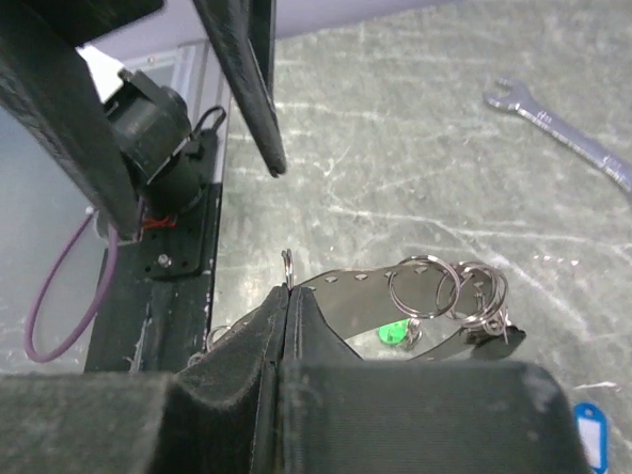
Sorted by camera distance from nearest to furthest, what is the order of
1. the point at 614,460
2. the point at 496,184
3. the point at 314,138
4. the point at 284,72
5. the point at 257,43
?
the point at 257,43 < the point at 614,460 < the point at 496,184 < the point at 314,138 < the point at 284,72

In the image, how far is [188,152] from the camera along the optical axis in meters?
0.529

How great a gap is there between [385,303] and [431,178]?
12.76 inches

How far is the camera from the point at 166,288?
17.98 inches

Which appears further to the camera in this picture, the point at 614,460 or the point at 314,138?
the point at 314,138

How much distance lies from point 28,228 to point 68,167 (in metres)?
0.489

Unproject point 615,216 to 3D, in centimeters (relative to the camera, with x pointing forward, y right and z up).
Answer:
(40.3, 26.1, 1.8)

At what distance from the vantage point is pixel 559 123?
46.5 centimetres

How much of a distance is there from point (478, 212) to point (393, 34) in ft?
0.979

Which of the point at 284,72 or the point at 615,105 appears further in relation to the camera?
the point at 284,72

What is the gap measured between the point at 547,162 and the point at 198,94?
432 millimetres

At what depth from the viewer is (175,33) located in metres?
0.686

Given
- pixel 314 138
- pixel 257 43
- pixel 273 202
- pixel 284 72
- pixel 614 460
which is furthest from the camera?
pixel 284 72

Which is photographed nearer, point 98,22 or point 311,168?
point 98,22

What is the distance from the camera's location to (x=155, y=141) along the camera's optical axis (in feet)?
1.312

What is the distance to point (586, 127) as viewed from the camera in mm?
460

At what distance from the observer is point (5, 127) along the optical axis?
669 mm

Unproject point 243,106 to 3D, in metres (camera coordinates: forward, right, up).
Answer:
(0.132, -0.021, 0.037)

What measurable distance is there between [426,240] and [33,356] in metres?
0.389

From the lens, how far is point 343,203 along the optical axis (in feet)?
1.548

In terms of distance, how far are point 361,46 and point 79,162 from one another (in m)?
0.533

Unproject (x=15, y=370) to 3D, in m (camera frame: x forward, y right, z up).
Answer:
(0.440, -0.291, -0.130)

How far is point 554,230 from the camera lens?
408mm
